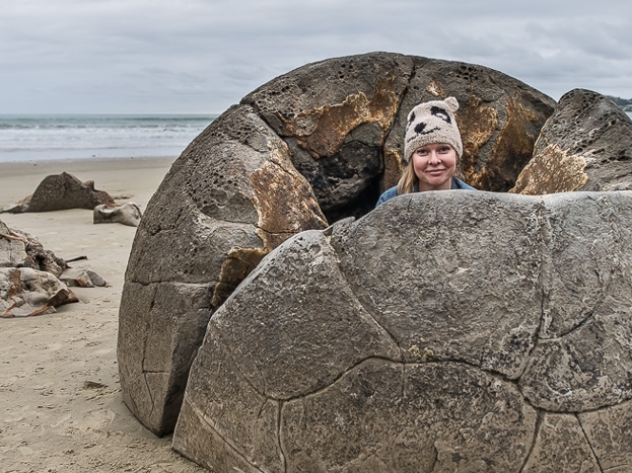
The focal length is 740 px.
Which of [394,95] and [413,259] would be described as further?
[394,95]

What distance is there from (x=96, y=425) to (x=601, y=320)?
7.18 ft

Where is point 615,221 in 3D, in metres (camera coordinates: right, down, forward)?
(1.02, -0.05, 2.59)

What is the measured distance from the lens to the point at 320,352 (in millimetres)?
2509

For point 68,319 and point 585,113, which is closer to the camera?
point 585,113

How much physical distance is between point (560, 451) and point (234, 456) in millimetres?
1115

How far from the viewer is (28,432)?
3281mm

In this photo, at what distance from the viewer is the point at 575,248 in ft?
8.19

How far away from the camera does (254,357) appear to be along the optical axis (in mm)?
2623

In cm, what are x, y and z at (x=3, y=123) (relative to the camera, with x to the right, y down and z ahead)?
(-1826, -663, 4206)

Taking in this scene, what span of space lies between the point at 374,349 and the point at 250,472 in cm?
68

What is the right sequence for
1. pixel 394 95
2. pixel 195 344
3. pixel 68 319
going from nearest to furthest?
pixel 195 344, pixel 394 95, pixel 68 319

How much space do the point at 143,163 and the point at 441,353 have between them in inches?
634

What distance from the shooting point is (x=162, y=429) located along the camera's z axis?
3.15 m

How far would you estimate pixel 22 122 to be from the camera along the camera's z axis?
44.0 m

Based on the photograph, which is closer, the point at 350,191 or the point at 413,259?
the point at 413,259

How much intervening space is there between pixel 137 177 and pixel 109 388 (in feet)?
35.0

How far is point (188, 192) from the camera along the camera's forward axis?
3319 mm

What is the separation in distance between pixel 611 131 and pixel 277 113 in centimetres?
153

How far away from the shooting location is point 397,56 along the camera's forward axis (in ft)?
13.1

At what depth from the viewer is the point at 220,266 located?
3032 mm

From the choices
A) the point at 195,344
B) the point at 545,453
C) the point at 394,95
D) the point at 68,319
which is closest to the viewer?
the point at 545,453

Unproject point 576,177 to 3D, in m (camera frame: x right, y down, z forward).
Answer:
(1.09, -0.25, 3.16)
